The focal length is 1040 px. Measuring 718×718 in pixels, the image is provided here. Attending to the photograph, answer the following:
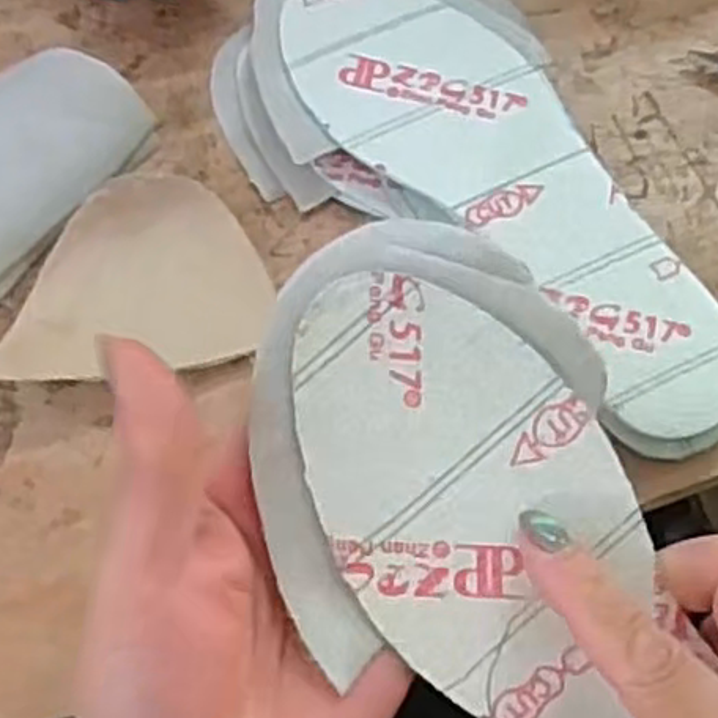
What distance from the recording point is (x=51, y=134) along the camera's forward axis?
0.402 metres

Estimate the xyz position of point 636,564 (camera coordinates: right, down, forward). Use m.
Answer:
(0.071, 0.053, 0.264)

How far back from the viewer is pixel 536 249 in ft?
1.158

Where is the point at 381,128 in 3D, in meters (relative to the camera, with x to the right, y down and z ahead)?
(0.008, -0.085, 0.382)

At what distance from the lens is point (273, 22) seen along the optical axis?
0.408m

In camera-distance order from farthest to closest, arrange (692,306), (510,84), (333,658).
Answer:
1. (510,84)
2. (692,306)
3. (333,658)

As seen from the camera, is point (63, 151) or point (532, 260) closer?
point (532, 260)

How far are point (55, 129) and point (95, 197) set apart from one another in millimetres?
39

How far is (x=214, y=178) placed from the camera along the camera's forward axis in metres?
0.406

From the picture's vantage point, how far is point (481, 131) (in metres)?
0.376

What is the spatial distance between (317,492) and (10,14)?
301mm

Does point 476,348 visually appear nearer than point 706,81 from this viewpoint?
Yes

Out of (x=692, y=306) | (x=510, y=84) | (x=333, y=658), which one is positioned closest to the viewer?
(x=333, y=658)

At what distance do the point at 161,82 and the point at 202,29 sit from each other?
0.107ft

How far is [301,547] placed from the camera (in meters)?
0.260

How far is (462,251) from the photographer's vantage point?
10.25 inches

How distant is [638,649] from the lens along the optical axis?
23.6cm

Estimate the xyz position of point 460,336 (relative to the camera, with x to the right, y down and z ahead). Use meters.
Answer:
(0.025, -0.006, 0.258)

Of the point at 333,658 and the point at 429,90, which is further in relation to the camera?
the point at 429,90

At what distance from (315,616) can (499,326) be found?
8.5 centimetres

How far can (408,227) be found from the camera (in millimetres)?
262

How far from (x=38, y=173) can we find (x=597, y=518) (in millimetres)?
252

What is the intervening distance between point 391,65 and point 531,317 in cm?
16.9
